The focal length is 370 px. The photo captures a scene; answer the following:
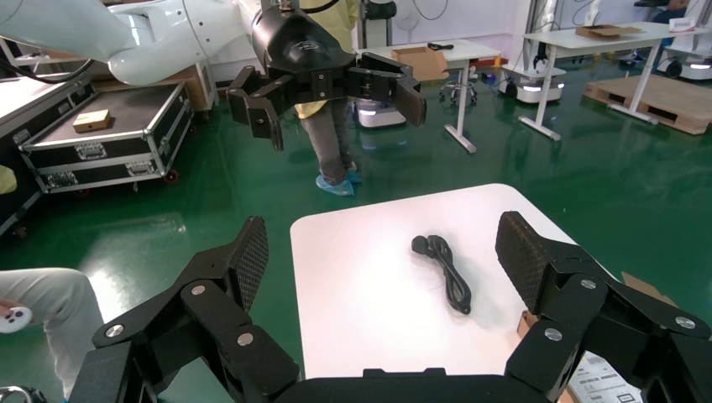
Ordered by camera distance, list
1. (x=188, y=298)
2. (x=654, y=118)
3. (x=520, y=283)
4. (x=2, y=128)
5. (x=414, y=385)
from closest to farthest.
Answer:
(x=414, y=385) < (x=188, y=298) < (x=520, y=283) < (x=2, y=128) < (x=654, y=118)

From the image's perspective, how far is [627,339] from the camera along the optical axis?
93 mm

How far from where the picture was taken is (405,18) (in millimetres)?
3496

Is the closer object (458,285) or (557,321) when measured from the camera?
(557,321)

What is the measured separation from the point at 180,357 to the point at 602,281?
0.117 metres

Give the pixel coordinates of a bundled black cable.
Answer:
[447,274]

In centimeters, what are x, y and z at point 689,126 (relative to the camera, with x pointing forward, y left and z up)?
(267.1, -244.0, 58.4)

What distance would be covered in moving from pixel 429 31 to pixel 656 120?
6.897ft

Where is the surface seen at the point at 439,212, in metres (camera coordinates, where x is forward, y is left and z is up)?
(0.916, -0.203, -0.018)

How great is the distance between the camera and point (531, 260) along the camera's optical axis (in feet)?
0.402

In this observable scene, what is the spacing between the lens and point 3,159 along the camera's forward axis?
1.888 m

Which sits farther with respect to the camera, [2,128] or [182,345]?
[2,128]

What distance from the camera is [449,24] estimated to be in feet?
11.915

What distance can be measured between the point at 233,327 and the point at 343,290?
637 mm

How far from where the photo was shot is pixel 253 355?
7.7cm

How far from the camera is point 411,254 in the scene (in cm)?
78.5

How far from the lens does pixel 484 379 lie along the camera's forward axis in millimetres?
69

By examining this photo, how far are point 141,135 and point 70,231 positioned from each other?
0.658m
